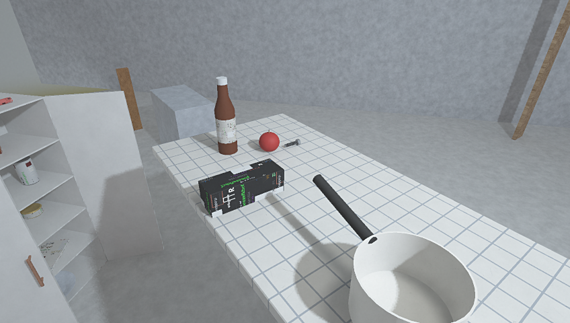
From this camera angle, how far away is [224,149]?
94.5 centimetres

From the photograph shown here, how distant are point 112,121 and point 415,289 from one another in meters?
1.378

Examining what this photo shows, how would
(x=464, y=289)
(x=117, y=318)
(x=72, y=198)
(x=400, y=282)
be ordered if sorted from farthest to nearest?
(x=72, y=198), (x=117, y=318), (x=400, y=282), (x=464, y=289)

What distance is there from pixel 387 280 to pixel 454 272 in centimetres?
11.3

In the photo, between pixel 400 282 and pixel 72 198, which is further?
pixel 72 198

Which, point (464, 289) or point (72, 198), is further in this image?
point (72, 198)

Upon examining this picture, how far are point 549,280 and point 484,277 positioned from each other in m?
0.114

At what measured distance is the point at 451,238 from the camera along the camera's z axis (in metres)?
0.646

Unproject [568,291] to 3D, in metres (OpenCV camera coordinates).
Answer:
(0.495, 0.226, 0.536)

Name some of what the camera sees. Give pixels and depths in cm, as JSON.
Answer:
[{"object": "bottle", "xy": [225, 120], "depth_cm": 89.8}, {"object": "box", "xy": [240, 186], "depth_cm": 70.3}, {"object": "pot", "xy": [403, 275], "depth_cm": 55.7}]

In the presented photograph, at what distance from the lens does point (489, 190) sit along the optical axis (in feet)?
7.784

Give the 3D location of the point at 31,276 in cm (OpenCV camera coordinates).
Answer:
(-91.3, 41.4, 111.0)

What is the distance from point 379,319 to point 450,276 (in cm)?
16.0

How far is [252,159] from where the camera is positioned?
3.052 feet

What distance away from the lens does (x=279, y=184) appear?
30.36 inches

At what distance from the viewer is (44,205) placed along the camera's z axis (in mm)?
1557

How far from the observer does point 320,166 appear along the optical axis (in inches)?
35.39

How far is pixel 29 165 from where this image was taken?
135.4cm
